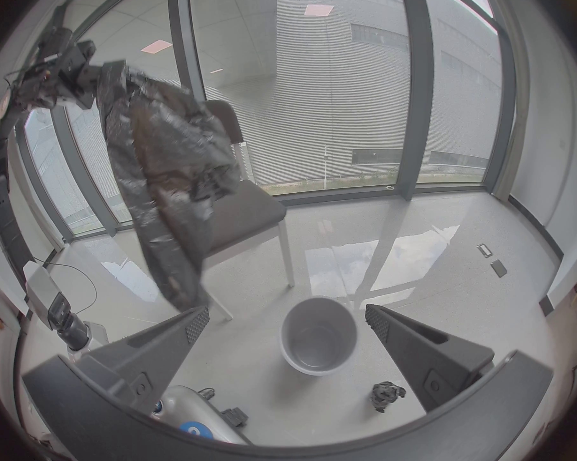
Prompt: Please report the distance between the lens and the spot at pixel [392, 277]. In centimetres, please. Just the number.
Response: 74.3

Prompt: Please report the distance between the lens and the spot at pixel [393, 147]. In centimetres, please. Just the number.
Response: 109.1

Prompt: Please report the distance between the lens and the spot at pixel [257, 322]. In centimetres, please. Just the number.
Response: 65.8

